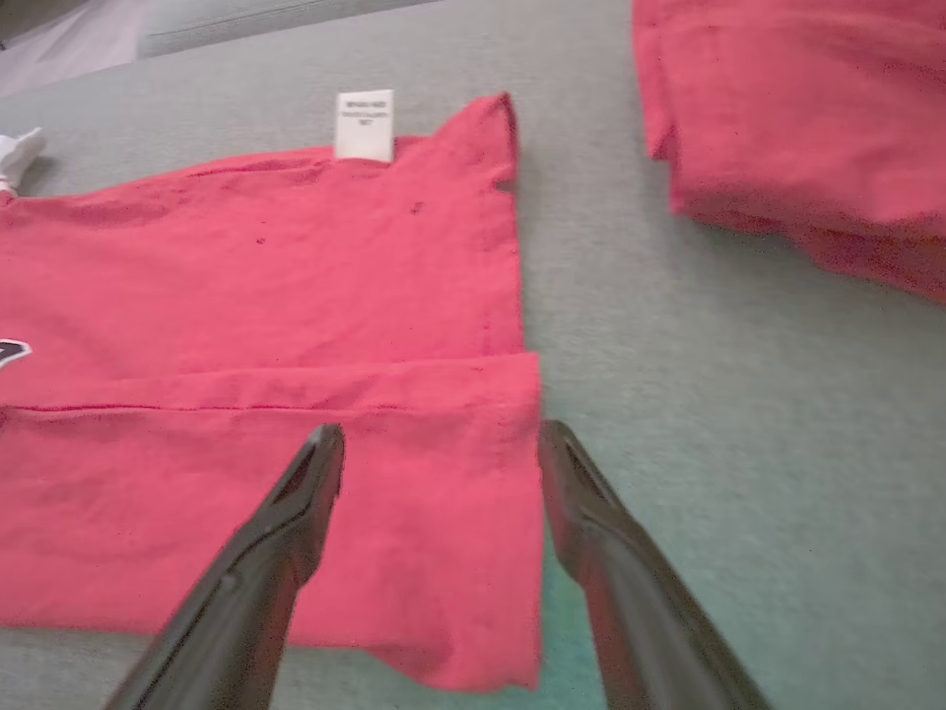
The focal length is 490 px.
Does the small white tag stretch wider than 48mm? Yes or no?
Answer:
no
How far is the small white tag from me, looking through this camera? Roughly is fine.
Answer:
approx. 229mm
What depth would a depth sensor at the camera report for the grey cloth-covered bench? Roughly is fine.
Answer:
approx. 149mm
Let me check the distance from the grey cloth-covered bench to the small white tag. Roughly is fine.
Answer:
approx. 202mm
